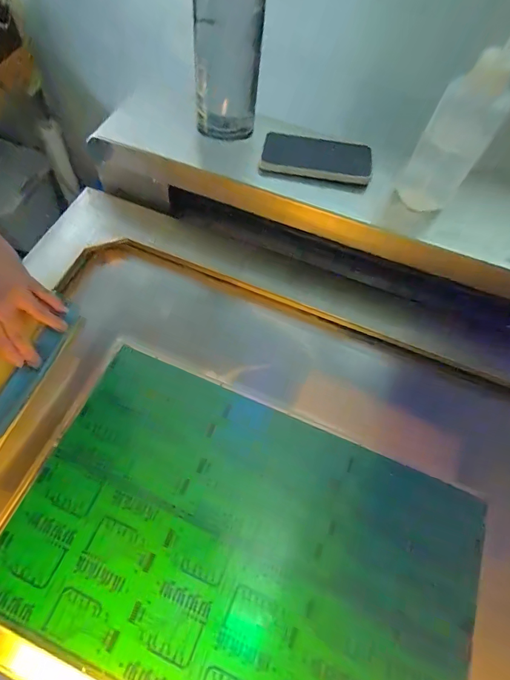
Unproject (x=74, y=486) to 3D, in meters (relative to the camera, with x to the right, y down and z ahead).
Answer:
(-0.215, 0.174, 0.412)

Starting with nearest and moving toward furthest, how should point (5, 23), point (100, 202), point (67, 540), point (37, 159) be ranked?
1. point (67, 540)
2. point (100, 202)
3. point (5, 23)
4. point (37, 159)

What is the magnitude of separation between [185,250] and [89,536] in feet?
1.443

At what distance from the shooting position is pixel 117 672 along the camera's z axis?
33.9cm

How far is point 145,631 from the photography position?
358 mm

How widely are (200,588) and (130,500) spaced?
4.81 inches

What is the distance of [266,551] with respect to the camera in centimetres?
40.9

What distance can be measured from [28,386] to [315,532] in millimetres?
402

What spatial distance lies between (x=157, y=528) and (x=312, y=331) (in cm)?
39.9

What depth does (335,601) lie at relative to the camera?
0.396 m

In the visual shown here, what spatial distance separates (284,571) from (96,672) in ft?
0.693

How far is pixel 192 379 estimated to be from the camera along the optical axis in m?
0.498

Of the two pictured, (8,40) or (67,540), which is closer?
(67,540)

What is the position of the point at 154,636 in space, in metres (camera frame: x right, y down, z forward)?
(-0.104, 0.305, 0.357)

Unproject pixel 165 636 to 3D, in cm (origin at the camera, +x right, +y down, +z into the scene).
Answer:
(-9.3, 30.5, 35.9)

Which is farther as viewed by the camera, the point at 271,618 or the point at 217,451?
the point at 217,451

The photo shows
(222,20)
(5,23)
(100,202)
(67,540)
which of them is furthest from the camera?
(5,23)

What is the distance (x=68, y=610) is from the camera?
358 millimetres

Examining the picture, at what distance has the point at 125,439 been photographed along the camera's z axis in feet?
1.478

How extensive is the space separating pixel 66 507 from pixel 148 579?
122mm

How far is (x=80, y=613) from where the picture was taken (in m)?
0.358

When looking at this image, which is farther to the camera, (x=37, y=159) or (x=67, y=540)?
(x=37, y=159)

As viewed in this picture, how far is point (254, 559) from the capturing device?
40.3 centimetres
